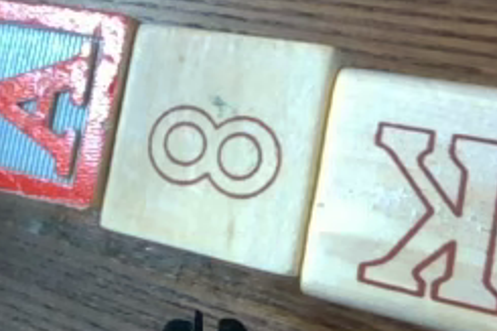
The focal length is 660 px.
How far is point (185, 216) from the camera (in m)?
0.088
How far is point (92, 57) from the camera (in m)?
0.097
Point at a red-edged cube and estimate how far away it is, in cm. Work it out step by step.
Location: (45, 51)
Edges: (16, 191), (55, 6)
Span in pixels = sqrt((55 - 16)^2 + (191 - 6)^2) = 189 px
Physical span ≈ 2.9 cm
Distance from the camera = focal length * physical span / span in pixels = 660 * 2.9 / 189 = 10.1 cm
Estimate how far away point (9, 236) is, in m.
0.134
